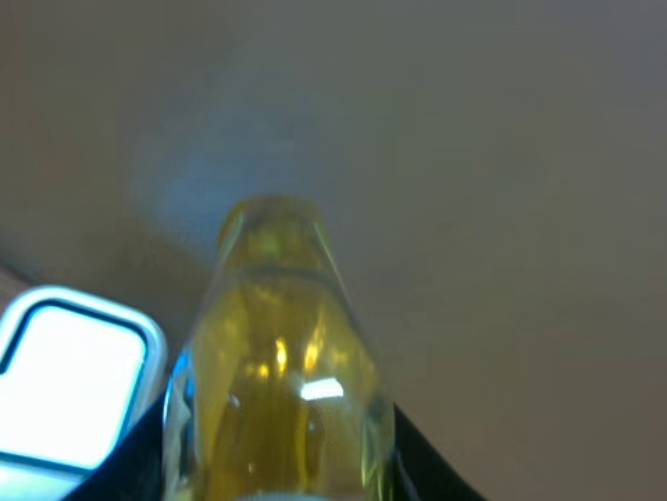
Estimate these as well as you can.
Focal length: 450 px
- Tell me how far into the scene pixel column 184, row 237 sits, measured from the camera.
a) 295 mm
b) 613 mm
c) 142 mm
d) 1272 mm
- a)
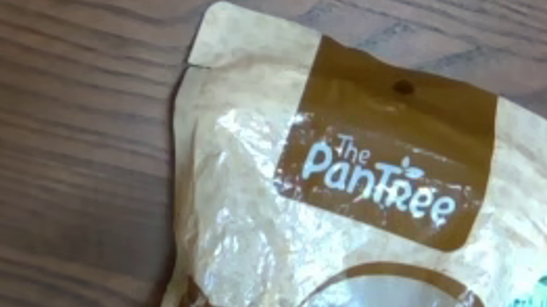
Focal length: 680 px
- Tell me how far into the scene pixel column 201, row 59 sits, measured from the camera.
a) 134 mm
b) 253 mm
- b)
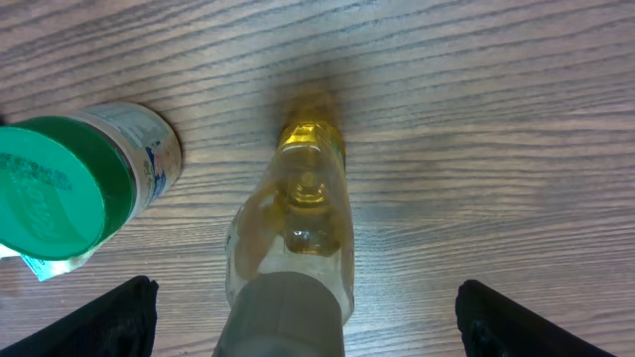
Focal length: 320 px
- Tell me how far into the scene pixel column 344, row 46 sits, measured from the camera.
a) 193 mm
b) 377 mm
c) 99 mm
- a)
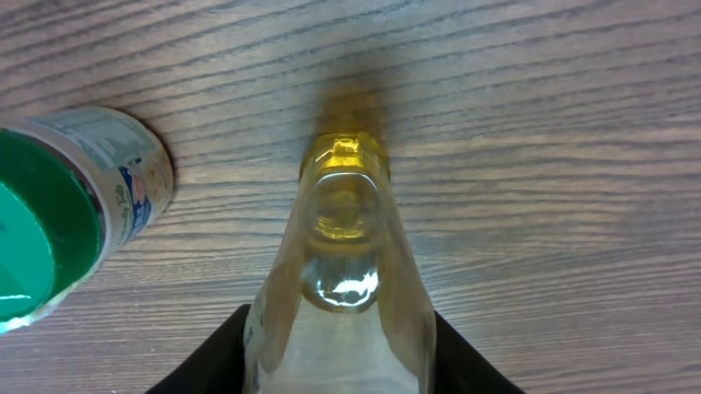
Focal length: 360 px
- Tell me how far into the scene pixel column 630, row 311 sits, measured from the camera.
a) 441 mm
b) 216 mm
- b)
